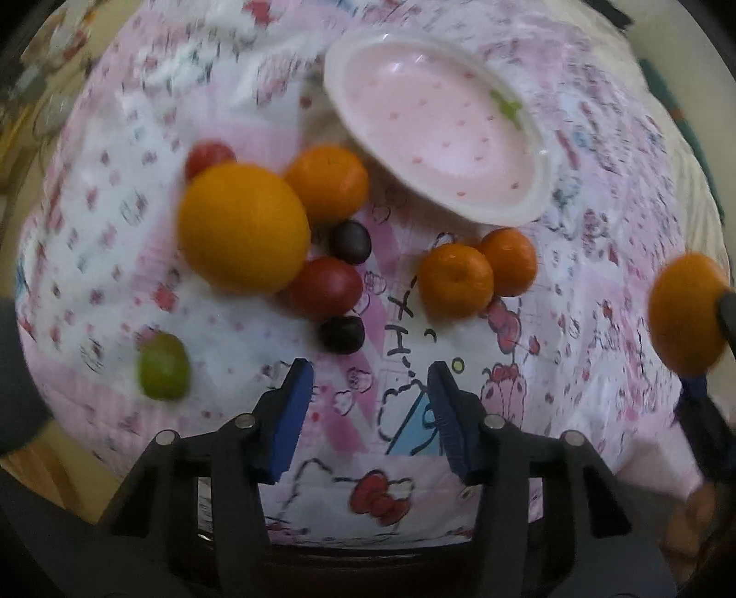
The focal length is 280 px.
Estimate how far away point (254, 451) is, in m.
0.060
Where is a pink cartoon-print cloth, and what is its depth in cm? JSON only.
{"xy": [558, 358], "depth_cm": 17.9}
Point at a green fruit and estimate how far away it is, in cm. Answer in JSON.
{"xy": [164, 370], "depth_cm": 9.7}
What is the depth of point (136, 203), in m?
0.110
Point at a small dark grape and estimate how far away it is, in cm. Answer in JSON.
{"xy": [341, 335], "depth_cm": 13.8}
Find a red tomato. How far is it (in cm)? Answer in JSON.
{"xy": [208, 152], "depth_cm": 11.4}
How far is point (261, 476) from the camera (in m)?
0.055
